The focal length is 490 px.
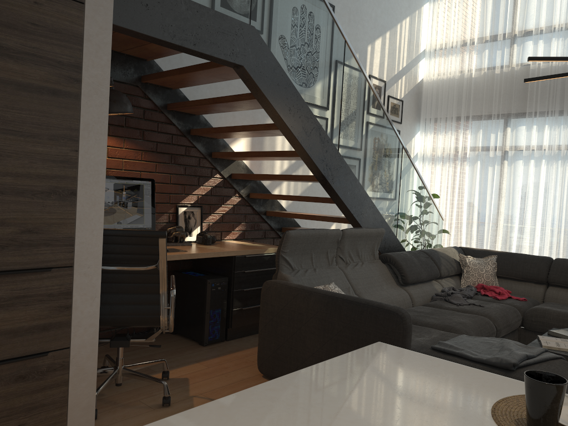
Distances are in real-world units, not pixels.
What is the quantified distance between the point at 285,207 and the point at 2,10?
3629mm

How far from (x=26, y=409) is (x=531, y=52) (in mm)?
6797

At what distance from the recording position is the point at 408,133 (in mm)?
7184

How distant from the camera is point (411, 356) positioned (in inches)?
47.2

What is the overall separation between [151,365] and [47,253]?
47.9 inches

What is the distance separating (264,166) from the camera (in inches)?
196

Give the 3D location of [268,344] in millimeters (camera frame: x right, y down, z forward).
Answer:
(-103, 856, 3197)

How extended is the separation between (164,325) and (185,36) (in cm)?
161

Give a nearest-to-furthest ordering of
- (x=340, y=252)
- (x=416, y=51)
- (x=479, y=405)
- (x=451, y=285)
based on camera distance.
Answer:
(x=479, y=405) < (x=340, y=252) < (x=451, y=285) < (x=416, y=51)

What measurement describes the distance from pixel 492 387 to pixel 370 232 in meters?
3.02

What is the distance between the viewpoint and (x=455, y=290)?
455cm

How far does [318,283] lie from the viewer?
11.3 ft

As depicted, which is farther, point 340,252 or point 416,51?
point 416,51

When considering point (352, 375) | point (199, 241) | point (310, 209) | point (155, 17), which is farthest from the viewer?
point (310, 209)

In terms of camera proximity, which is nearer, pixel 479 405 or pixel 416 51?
pixel 479 405

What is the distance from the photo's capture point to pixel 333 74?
12.6 ft

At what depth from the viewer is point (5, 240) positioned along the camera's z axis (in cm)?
197

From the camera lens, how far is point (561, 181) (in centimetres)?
603

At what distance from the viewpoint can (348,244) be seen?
3847mm

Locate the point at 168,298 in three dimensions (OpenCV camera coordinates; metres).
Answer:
(-0.99, 0.74, 4.23)

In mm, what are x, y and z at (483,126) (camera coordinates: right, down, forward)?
(2698, -1167, 6657)

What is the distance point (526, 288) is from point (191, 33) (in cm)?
387
